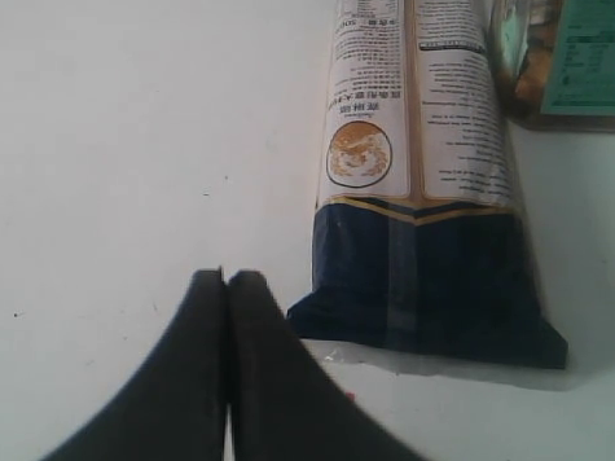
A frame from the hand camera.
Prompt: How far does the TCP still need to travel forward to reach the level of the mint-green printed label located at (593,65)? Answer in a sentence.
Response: Only counting the approach direction, the mint-green printed label located at (593,65) is forward of the fingertip plane by 18.2 cm.

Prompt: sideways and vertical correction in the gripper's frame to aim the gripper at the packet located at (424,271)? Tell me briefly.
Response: It's 7.5 cm right and 5.6 cm down.

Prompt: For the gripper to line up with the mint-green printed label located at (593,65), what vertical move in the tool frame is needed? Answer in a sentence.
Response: Measured in the wrist cam image, the mint-green printed label located at (593,65)'s vertical distance from the end effector's aim line is 0.5 cm up.

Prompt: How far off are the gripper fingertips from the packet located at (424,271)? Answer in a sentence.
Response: The packet located at (424,271) lies roughly 14.2 cm from the fingertips.

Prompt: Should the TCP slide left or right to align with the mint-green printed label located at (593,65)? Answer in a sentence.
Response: With respect to the fingers, the mint-green printed label located at (593,65) is located on the right.

